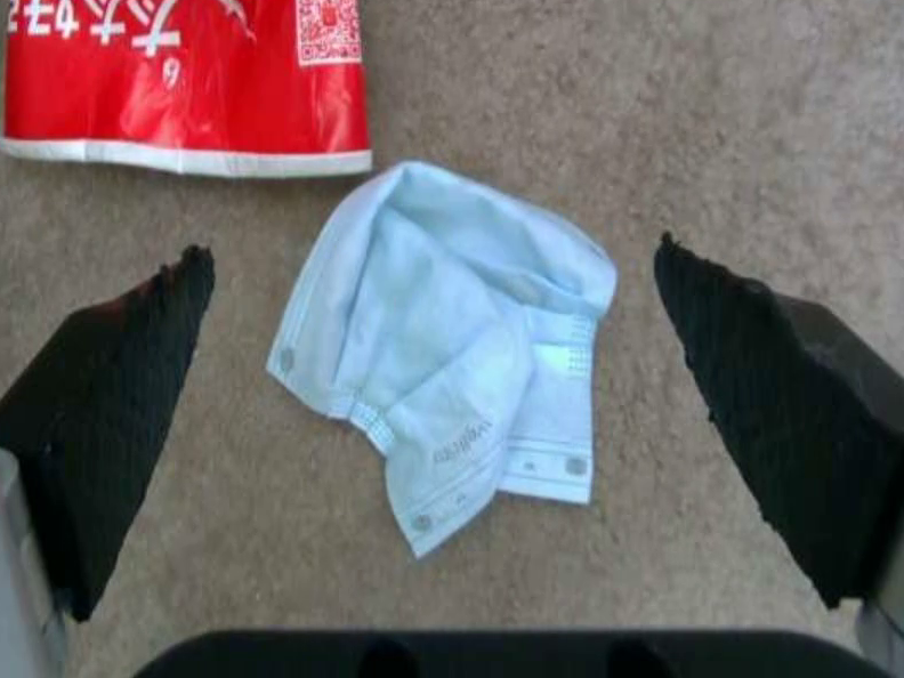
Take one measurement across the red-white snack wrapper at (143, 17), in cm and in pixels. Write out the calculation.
Actual size ≈ 15.0 cm
Endpoints: (8, 17), (358, 17)
Apparent size = 358 - 8 = 350 px
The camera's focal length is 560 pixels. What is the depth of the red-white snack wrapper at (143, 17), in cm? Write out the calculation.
Depth = focal length × actual size / apparent size = 560 × 15.0 / 350 = 24.0 cm
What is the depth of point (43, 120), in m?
0.23
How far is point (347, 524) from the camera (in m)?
0.22
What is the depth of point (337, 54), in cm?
22.4
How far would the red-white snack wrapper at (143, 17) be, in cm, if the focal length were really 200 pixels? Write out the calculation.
Depth = focal length × actual size / apparent size = 200 × 15.0 / 350 = 8.6 cm
